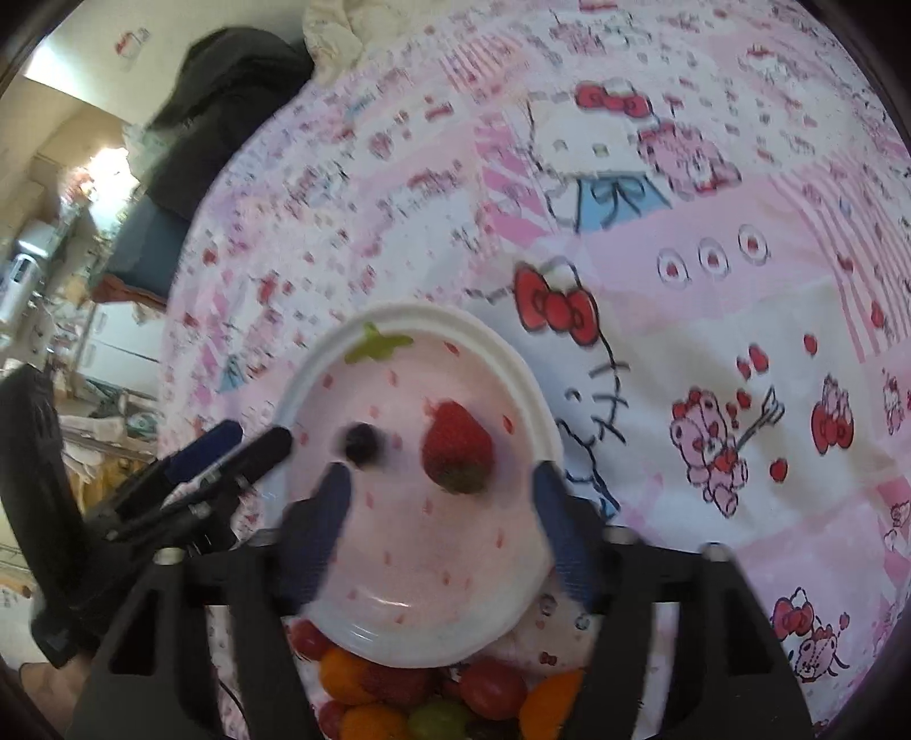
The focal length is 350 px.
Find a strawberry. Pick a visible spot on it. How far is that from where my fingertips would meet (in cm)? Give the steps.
Where the fingertips would meet: at (444, 475), depth: about 12.9 cm
Strawberry: at (456, 451), depth: about 14.8 cm
Ahead = object depth - fingertip depth = 14.8 - 12.9 = 1.9 cm
Right of the fingertips: about 0.6 cm
Down from the fingertips: about -0.5 cm
Distance = sqrt(ahead^2 + right^2 + down^2) = sqrt(1.9^2 + 0.6^2 + (-0.5)^2) = 2.1 cm
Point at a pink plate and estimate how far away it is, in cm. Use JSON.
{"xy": [431, 571], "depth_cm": 16.7}
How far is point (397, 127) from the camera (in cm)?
27.4
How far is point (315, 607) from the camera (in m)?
0.172
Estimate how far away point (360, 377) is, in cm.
21.8
